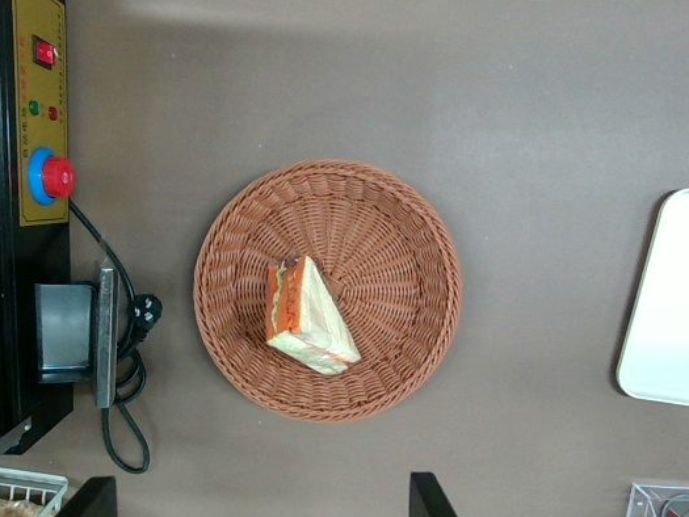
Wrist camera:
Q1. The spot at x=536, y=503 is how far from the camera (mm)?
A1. Around 654 mm.

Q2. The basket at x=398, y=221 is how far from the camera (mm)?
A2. Around 583 mm.

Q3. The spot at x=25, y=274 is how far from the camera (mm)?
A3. Around 487 mm.

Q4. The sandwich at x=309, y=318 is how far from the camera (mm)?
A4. Around 495 mm.

